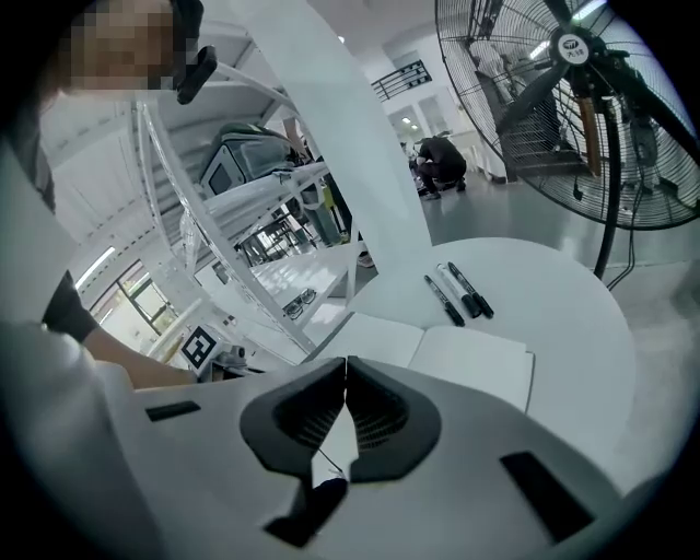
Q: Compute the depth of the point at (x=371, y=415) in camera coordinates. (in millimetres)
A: I'd estimate 76 mm.
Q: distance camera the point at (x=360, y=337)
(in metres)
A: Close to 0.279 m.
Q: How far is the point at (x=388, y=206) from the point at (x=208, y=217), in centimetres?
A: Roughly 52.0 cm in a straight line.
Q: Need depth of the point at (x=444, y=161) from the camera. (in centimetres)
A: Close to 163.1 cm.
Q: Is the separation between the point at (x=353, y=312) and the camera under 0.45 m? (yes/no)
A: yes
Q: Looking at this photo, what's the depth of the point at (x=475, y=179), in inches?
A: About 80.7 in from the camera.
